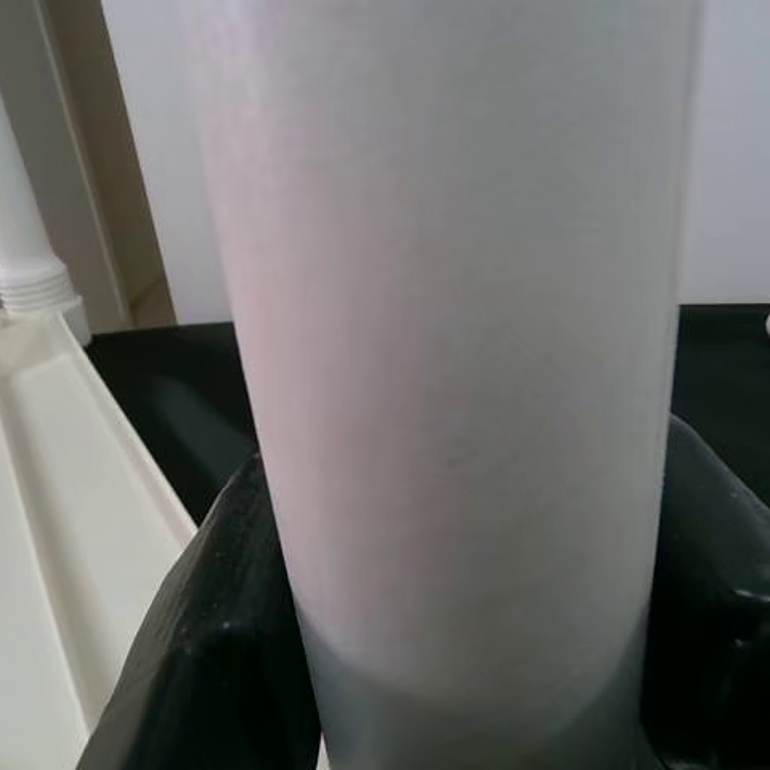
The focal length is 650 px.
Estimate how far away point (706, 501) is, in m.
0.06
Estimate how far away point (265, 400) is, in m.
0.06
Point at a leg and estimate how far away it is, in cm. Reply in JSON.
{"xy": [445, 321], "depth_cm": 5.0}
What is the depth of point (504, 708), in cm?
5.6
